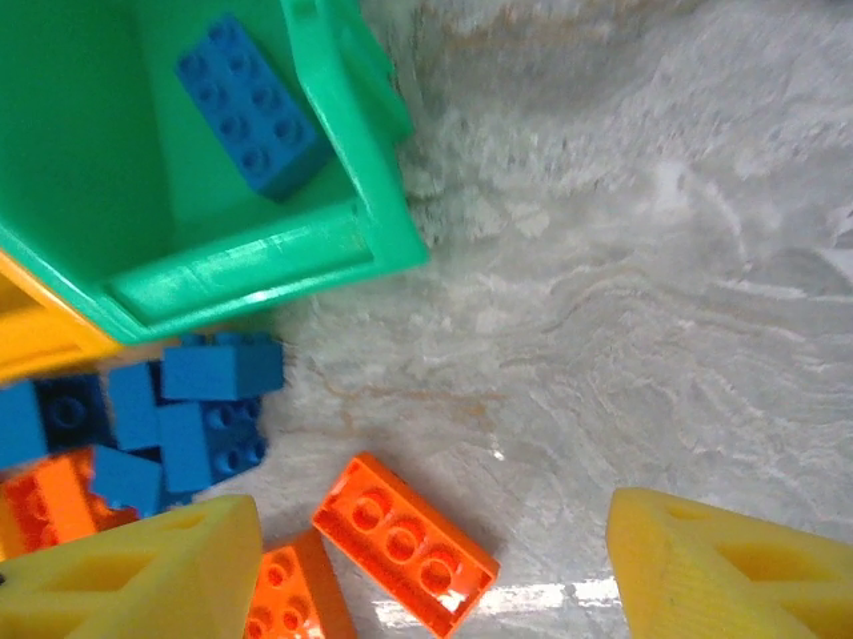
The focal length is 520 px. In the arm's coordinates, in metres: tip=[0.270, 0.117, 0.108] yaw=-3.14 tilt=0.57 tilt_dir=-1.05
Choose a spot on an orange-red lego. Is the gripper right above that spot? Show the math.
Orange-red lego: at (375, 518)
Spot straight below the gripper: (515, 431)
Offset right in the image ≈ -0.051 m
Offset up in the image ≈ -0.032 m
Image right, in the arm's axes = (cos(yaw), sin(yaw)) = (cos(-3.14), sin(-3.14)) = (-1.000, -0.002)
Image up, in the arm's axes = (-sin(yaw), cos(yaw)) = (0.002, -1.000)
Move = offset right × image right + offset up × image up = -0.051 × (-1.000, -0.002) + (-0.032) × (0.002, -1.000) = (0.051, 0.032) m
Goal = tip + move = (0.270, 0.117) + (0.051, 0.032) = (0.321, 0.149) m
Distance to move = √(0.051² + 0.032²) = 0.060 m
Lined up (within 0.02 m)? 0.060 ≥ 0.02, so no
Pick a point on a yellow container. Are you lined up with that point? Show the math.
Yellow container: at (45, 338)
Spot straight below the gripper: (515, 431)
Offset right in the image ≈ -0.169 m
Offset up in the image ≈ 0.036 m
Image right, in the arm's axes = (cos(yaw), sin(yaw)) = (cos(-3.14), sin(-3.14)) = (-1.000, -0.002)
Image up, in the arm's axes = (-sin(yaw), cos(yaw)) = (0.002, -1.000)
Move = offset right × image right + offset up × image up = -0.169 × (-1.000, -0.002) + 0.036 × (0.002, -1.000) = (0.169, -0.036) m
Goal = tip + move = (0.270, 0.117) + (0.169, -0.036) = (0.439, 0.081) m
Distance to move = √(0.169² + (-0.036)²) = 0.173 m
Lined up (within 0.02 m)? 0.173 ≥ 0.02, so no
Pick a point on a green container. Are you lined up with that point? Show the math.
Green container: at (128, 212)
Spot straight below the gripper: (515, 431)
Offset right in the image ≈ -0.138 m
Offset up in the image ≈ 0.083 m
Image right, in the arm's axes = (cos(yaw), sin(yaw)) = (cos(-3.14), sin(-3.14)) = (-1.000, -0.002)
Image up, in the arm's axes = (-sin(yaw), cos(yaw)) = (0.002, -1.000)
Move = offset right × image right + offset up × image up = -0.138 × (-1.000, -0.002) + 0.083 × (0.002, -1.000) = (0.138, -0.083) m
Goal = tip + move = (0.270, 0.117) + (0.138, -0.083) = (0.408, 0.034) m
Distance to move = √(0.138² + (-0.083)²) = 0.161 m
Lined up (within 0.02 m)? 0.161 ≥ 0.02, so no
